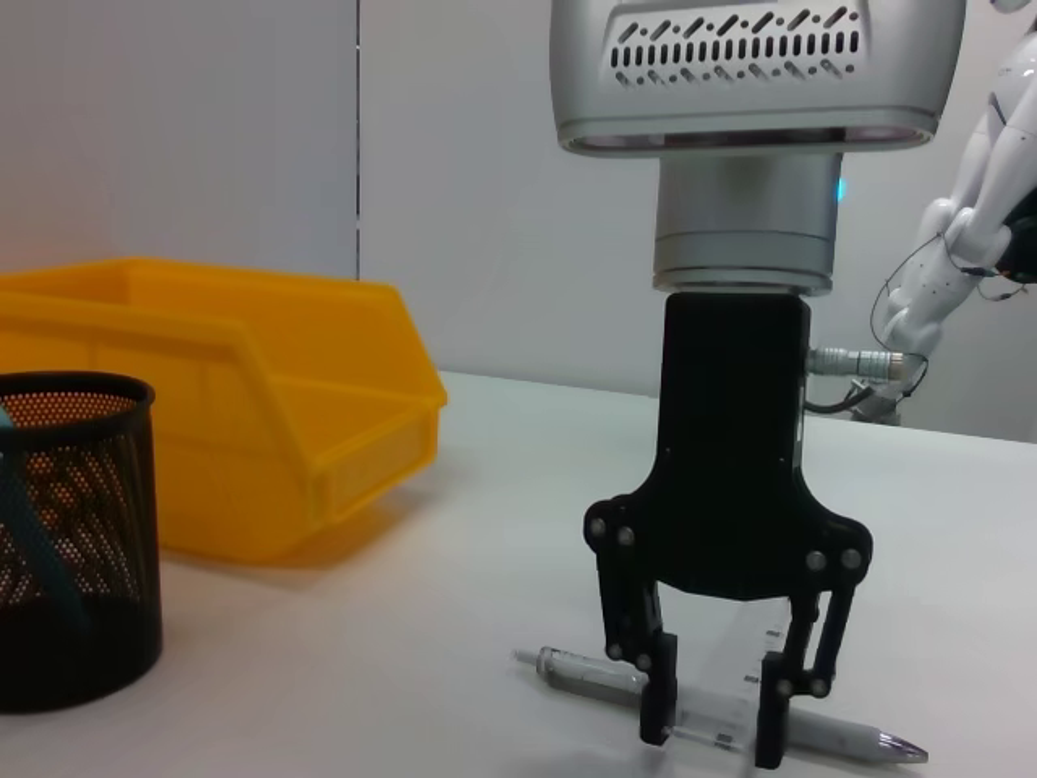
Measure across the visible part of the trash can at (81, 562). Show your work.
Real size ≈ 12.7 cm
Opposite edges: (81, 373), (81, 702)
Size in pixels = 702 - 373 = 329 px
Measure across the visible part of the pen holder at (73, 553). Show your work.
Real size ≈ 12.8 cm
Opposite edges: (81, 371), (81, 704)
Size in pixels = 704 - 371 = 333 px
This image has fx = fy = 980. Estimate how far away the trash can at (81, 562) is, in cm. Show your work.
Depth = focal length × real size / size in pixels = 980 × 12.7 / 329 = 37.8 cm
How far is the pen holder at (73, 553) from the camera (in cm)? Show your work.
Depth = focal length × real size / size in pixels = 980 × 12.8 / 333 = 37.7 cm
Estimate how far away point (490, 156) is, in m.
0.83
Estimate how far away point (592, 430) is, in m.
0.72
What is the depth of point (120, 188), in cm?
60.1
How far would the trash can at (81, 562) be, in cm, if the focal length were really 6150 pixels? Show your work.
Depth = focal length × real size / size in pixels = 6150 × 12.7 / 329 = 237.4 cm
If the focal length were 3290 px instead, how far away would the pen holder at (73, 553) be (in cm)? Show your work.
Depth = focal length × real size / size in pixels = 3290 × 12.8 / 333 = 126.5 cm
